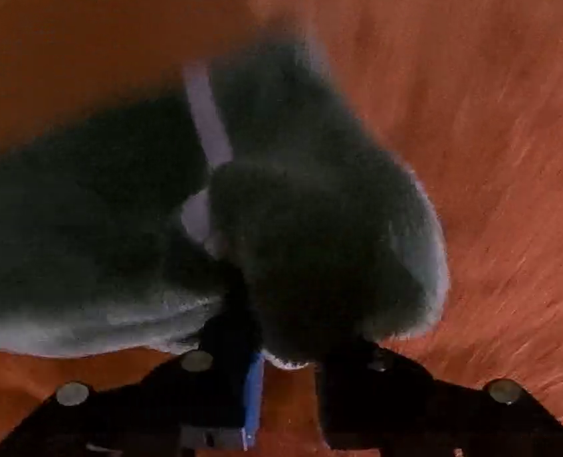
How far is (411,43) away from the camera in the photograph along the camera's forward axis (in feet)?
0.691

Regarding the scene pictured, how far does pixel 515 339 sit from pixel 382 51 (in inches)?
6.68

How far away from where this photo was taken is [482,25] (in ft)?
0.678

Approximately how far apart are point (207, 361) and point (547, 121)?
208 mm

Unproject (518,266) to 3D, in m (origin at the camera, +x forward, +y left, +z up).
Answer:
(0.175, -0.114, -0.022)

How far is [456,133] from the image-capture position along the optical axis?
0.194 metres

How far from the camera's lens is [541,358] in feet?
0.528

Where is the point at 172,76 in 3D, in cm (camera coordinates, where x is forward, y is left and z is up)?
(23.0, 6.7, 9.1)

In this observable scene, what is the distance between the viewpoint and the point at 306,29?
8.79 inches

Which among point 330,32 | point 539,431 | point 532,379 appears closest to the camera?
point 539,431

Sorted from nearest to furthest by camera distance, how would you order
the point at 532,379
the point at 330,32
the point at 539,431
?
the point at 539,431
the point at 532,379
the point at 330,32

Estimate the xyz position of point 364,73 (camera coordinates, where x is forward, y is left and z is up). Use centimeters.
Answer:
(21.0, -4.6, 8.4)

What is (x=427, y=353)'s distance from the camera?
0.172 meters

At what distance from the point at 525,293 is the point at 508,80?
0.119 metres

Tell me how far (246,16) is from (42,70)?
0.166m

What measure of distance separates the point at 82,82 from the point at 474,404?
28.0 centimetres

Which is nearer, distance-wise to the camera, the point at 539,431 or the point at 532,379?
the point at 539,431

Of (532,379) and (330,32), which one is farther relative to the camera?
(330,32)

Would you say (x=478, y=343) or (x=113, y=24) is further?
(x=113, y=24)

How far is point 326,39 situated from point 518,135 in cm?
12.2

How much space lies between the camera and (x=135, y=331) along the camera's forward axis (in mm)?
170

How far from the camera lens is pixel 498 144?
0.620 ft

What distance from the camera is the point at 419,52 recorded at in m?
0.208
